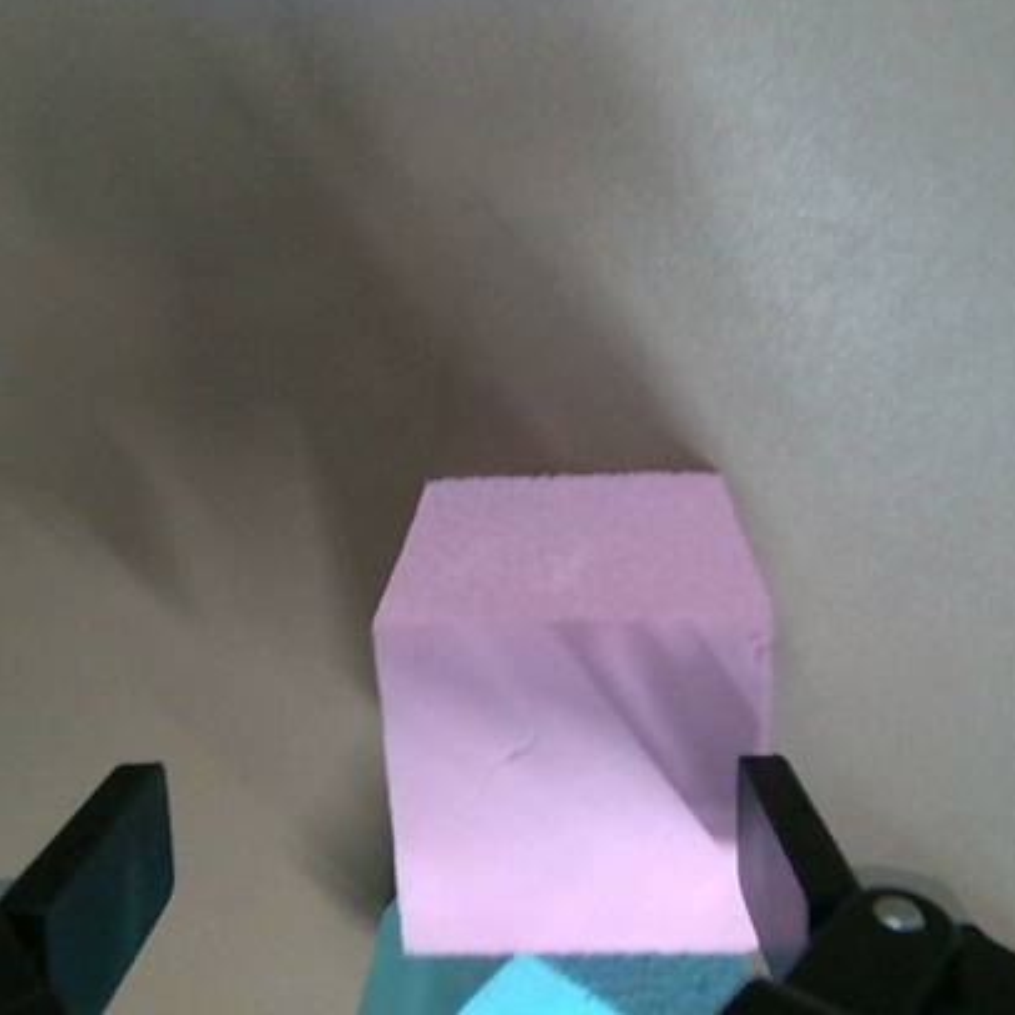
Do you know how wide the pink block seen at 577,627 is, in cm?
5.7cm
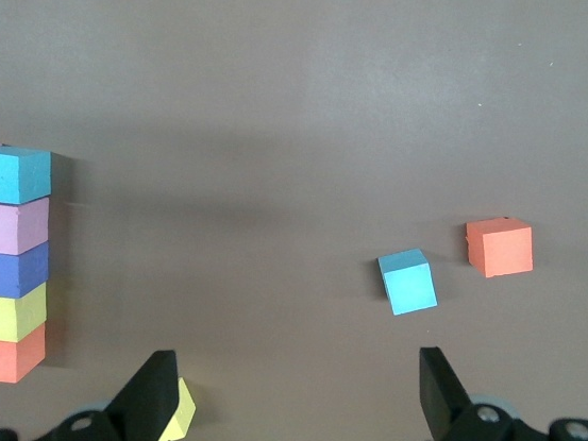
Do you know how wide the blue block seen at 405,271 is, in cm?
6.1cm
